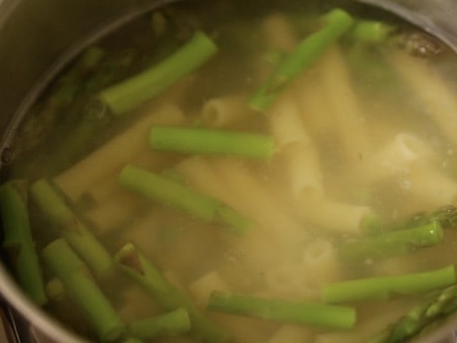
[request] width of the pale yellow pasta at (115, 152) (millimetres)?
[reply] 10mm
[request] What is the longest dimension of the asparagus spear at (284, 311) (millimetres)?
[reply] 48mm
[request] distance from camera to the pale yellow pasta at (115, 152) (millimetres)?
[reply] 476mm
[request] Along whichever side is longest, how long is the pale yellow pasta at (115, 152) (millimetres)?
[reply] 51mm
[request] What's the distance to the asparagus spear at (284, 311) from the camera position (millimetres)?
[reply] 431mm
